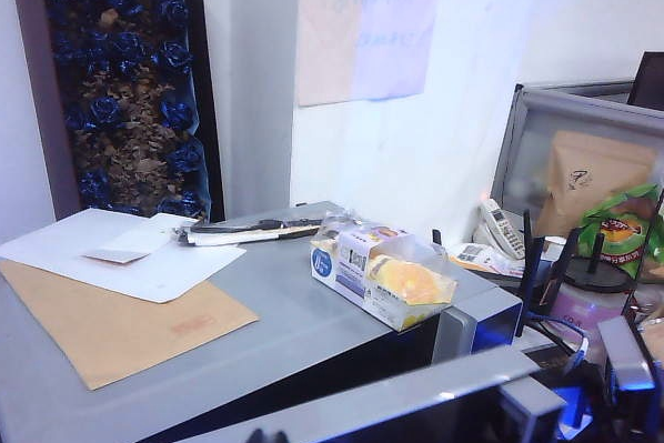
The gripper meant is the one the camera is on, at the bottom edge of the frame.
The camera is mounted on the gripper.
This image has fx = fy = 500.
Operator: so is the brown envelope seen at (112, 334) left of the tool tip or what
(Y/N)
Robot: Y
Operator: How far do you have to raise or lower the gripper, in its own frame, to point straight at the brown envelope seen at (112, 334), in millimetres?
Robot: 183 mm down
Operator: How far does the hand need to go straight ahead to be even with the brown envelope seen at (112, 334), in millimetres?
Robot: 247 mm
